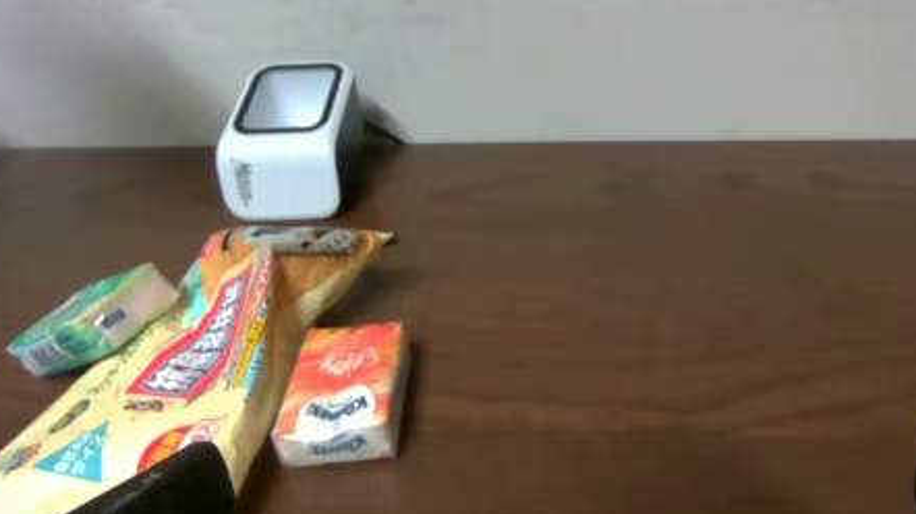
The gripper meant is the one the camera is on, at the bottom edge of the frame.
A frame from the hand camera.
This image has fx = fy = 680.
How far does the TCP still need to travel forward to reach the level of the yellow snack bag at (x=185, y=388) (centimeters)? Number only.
17
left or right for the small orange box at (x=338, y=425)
left
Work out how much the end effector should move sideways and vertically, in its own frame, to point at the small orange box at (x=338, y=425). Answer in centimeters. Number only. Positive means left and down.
[10, 12]
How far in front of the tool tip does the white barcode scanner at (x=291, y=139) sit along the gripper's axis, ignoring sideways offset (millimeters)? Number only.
393
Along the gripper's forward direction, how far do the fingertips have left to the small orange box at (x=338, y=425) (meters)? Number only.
0.16
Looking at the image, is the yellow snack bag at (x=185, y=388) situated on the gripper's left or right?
left
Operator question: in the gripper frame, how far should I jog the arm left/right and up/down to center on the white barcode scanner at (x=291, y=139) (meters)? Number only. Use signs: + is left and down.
[0.19, 0.06]
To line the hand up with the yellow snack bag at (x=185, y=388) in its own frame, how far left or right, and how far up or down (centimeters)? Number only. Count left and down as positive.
[17, 11]
